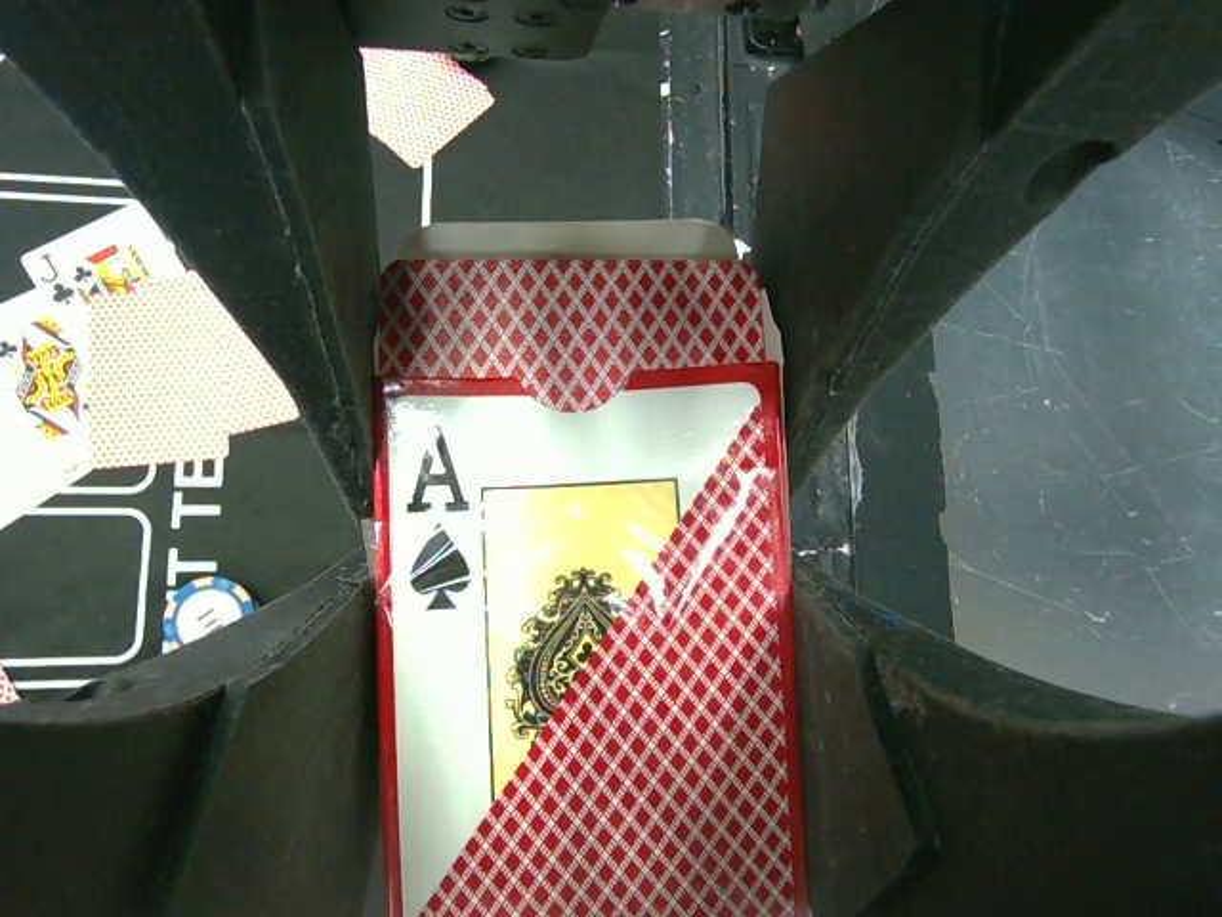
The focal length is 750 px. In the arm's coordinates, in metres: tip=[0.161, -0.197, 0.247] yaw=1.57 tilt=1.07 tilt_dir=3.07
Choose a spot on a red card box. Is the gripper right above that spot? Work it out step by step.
Red card box: pixel (707, 721)
Where the gripper would land: (587, 555)
Error right in the image ≈ 0.000 m
Error up in the image ≈ -0.021 m
Image right, in the arm's axes = (cos(yaw), sin(yaw)) = (cos(1.57), sin(1.57)) = (0.001, 1.000)
Image up, in the arm's axes = (-sin(yaw), cos(yaw)) = (-1.000, 0.001)
Move = error right · image right + error up · image up = 0.000 · (0.001, 1.000) + (-0.021) · (-1.000, 0.001) = (0.021, 0.000) m
Target = tip + move = (0.161, -0.197) + (0.021, 0.000) = (0.182, -0.197) m
Distance to move = √(0.021² + 0.000²) = 0.021 m
Lined up (within 0.02 m)? 0.021 ≥ 0.02, so no
